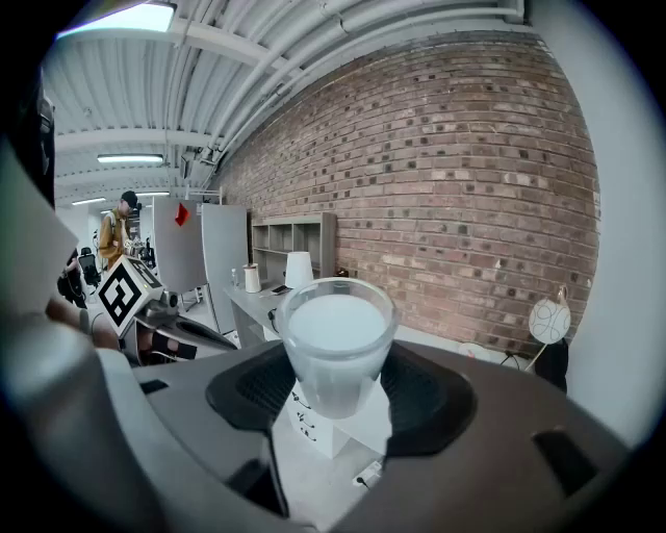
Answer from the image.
### Which is nearer to the camera, would you say: the spot at pixel (469, 162) or the spot at pixel (273, 293)? Tell me briefly.
The spot at pixel (469, 162).

### between the spot at pixel (353, 259) and the spot at pixel (465, 306) which is further from camera
Answer in a sentence.
The spot at pixel (353, 259), it's more distant.

### If I'm looking through this camera, how far away is the spot at pixel (359, 158)? Answer in a sentence.
I'd say 31.4 in.

